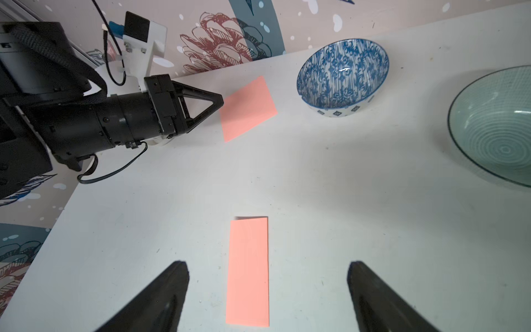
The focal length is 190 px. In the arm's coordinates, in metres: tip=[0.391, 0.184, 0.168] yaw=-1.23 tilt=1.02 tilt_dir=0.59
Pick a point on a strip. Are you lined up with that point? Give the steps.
Strip: at (248, 270)
Spot straight below the gripper: (316, 273)
Error right in the picture ≈ -0.090 m
Error up in the picture ≈ 0.003 m
Picture right, in the arm's axes = (cos(yaw), sin(yaw)) = (cos(-1.23), sin(-1.23)) = (0.334, -0.942)
Picture up, in the arm's axes = (-sin(yaw), cos(yaw)) = (0.942, 0.334)
Move = error right × picture right + error up × picture up = -0.090 × (0.334, -0.942) + 0.003 × (0.942, 0.334) = (-0.027, 0.086) m
New position = tip + move = (0.391, 0.184) + (-0.027, 0.086) = (0.364, 0.270) m
Distance to move = √((-0.027)² + 0.086²) = 0.090 m
Lined up (within 0.02 m)? 0.090 ≥ 0.02, so no
